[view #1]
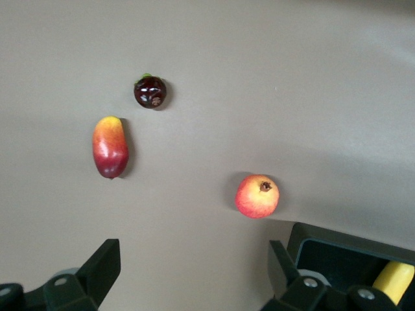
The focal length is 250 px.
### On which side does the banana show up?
right

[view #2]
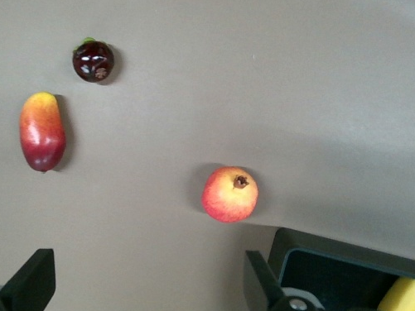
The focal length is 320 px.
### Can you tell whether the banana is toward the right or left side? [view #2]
right

